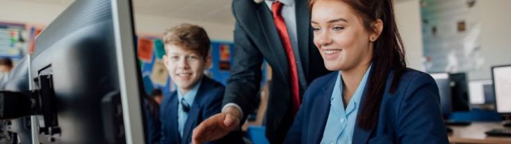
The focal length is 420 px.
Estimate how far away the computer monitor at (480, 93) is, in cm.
339.6
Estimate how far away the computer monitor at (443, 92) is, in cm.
275.6
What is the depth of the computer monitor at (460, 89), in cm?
288.7
